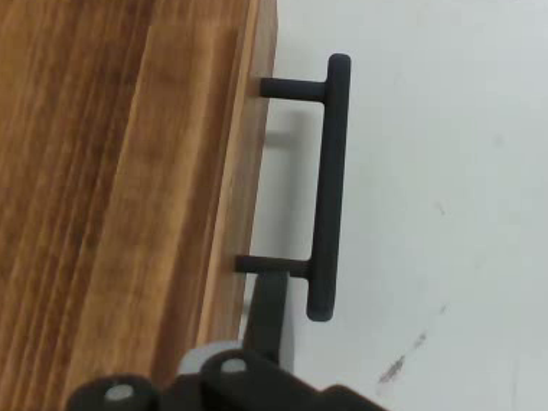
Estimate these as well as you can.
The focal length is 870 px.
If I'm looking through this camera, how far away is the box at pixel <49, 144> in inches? 17.1 inches
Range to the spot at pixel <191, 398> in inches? 5.5 inches
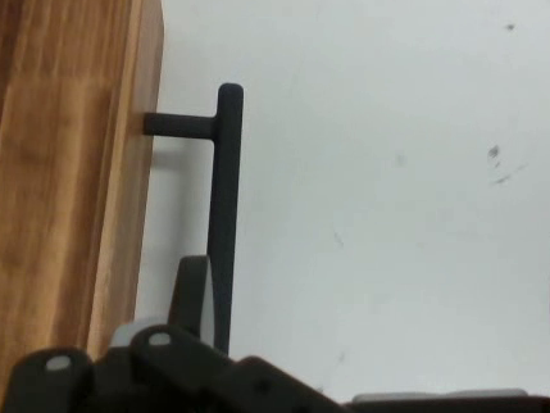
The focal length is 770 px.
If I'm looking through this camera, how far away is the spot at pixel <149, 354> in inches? 5.2 inches
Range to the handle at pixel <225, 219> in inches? 16.4 inches
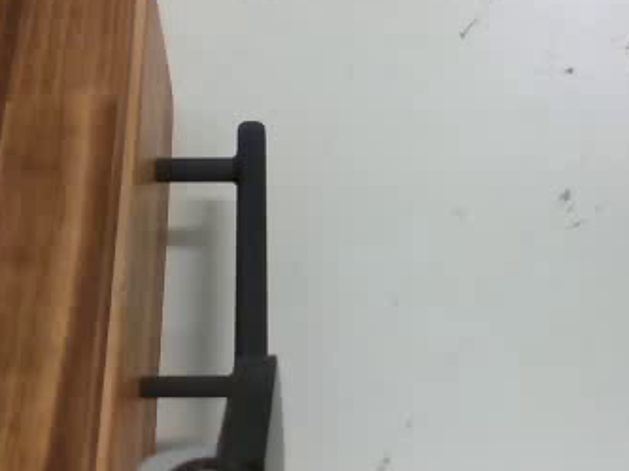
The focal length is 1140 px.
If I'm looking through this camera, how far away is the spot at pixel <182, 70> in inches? 27.6 inches
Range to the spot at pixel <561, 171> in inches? 25.4 inches
